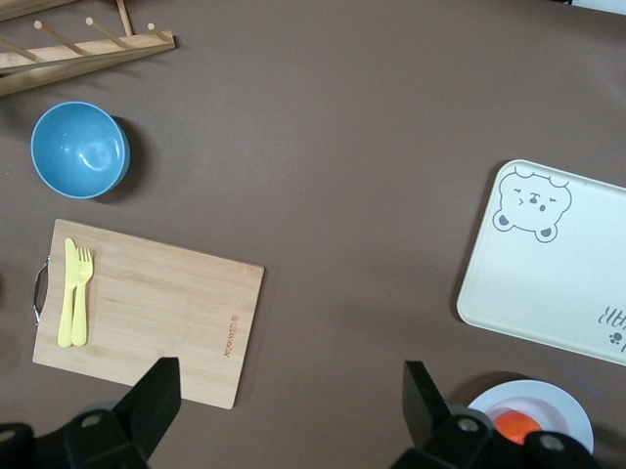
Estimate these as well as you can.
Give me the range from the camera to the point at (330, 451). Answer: Approx. 62.3 centimeters.
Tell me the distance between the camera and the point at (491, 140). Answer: Approx. 57.7 centimeters.
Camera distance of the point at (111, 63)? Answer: Approx. 56.4 centimeters.
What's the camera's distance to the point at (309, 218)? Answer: Approx. 58.9 centimeters.
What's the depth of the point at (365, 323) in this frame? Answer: Approx. 60.3 centimeters.
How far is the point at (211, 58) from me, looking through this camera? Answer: Approx. 56.8 centimeters.
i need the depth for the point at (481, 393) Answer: Approx. 61.2 centimeters.
